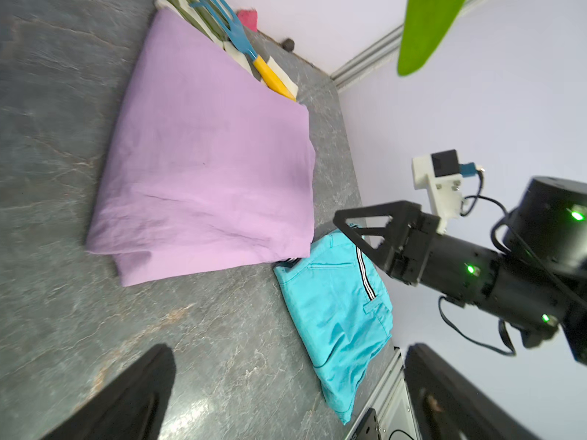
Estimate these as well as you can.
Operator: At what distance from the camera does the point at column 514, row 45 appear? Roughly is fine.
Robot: 505 mm
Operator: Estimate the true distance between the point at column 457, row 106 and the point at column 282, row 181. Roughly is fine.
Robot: 474 mm
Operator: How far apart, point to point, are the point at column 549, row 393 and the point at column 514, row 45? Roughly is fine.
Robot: 664 mm
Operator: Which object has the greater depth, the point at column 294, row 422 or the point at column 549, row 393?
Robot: the point at column 549, row 393
